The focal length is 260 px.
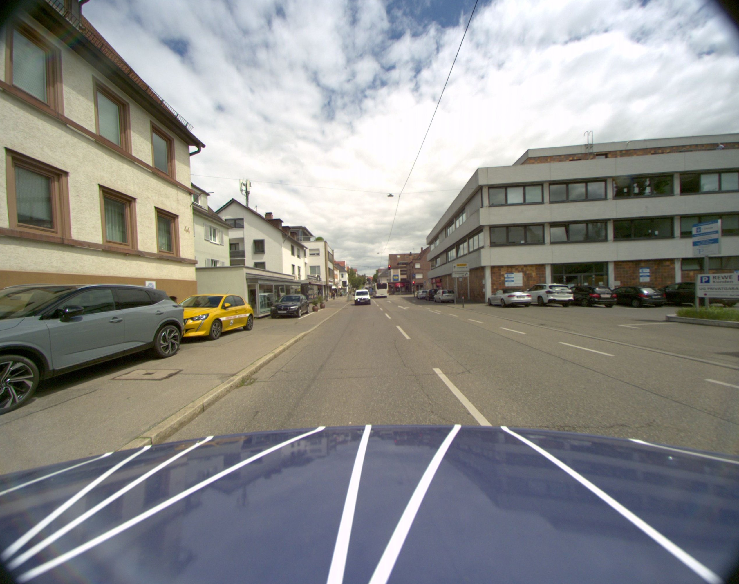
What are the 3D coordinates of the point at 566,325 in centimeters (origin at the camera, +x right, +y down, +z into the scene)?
(792, 134, 1060)

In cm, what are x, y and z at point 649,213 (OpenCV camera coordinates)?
(2358, -658, 2231)

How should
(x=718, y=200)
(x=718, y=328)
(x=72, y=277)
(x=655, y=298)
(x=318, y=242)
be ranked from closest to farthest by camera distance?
(x=72, y=277) < (x=718, y=328) < (x=655, y=298) < (x=718, y=200) < (x=318, y=242)

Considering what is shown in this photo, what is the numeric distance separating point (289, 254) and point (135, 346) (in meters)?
30.6

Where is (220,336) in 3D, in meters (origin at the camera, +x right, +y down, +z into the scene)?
(-4.69, 1.40, 8.29)

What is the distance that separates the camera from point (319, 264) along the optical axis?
4846cm

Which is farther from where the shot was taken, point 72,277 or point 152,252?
point 152,252

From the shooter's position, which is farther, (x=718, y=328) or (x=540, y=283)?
(x=540, y=283)

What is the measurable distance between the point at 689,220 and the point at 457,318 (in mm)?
25549

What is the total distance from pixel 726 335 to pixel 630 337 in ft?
8.22

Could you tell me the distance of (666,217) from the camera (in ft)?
75.0

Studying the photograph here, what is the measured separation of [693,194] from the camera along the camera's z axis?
22579 mm

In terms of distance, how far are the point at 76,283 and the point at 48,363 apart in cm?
401

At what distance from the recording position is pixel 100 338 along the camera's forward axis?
14.2ft

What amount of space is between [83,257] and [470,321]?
13874mm

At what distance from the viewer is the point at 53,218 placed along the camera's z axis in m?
6.05

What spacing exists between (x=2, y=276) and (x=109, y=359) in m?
3.11

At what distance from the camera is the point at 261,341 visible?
8525 millimetres

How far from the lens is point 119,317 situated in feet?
15.4

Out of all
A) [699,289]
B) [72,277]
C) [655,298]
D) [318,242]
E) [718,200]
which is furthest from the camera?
[318,242]

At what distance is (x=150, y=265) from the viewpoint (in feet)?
28.2

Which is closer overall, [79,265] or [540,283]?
[79,265]

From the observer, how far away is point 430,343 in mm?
7831
